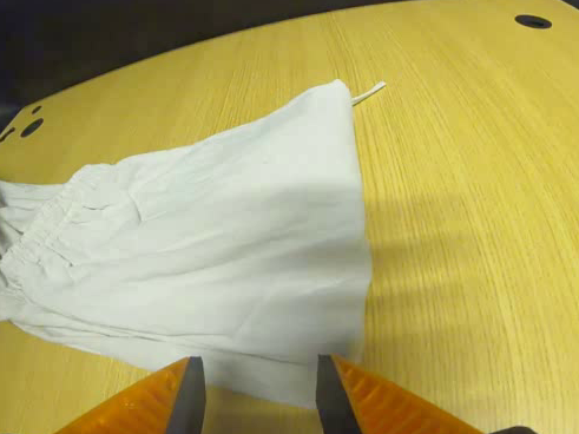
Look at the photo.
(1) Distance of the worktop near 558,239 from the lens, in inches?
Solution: 8.1 in.
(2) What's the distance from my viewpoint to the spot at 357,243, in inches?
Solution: 9.1 in.
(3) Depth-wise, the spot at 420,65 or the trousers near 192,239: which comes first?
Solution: The trousers near 192,239.
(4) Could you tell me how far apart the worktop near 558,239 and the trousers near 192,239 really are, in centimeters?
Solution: 25.5 cm.
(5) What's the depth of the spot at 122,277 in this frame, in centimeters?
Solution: 25.6 cm.
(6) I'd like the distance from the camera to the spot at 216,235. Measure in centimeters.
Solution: 26.0 cm.
